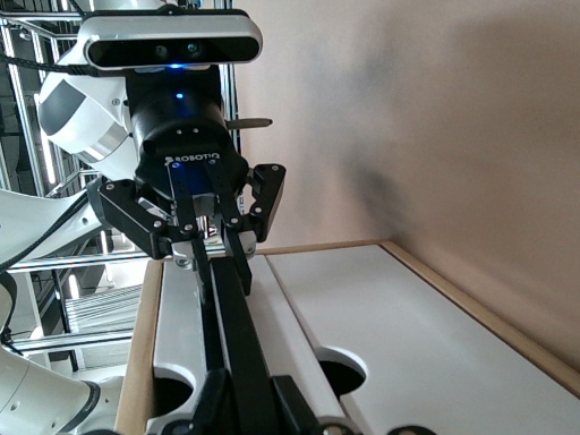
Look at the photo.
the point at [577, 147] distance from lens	19.4 cm
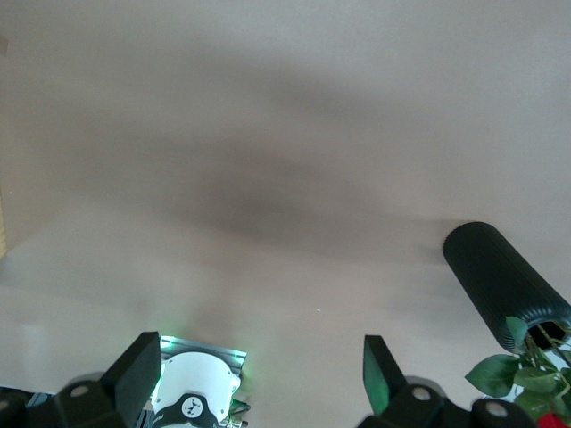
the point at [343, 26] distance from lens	41.9 cm
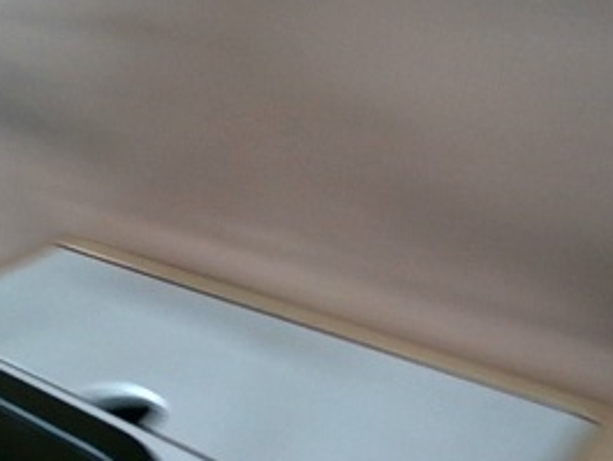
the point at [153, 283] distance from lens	46.5 cm
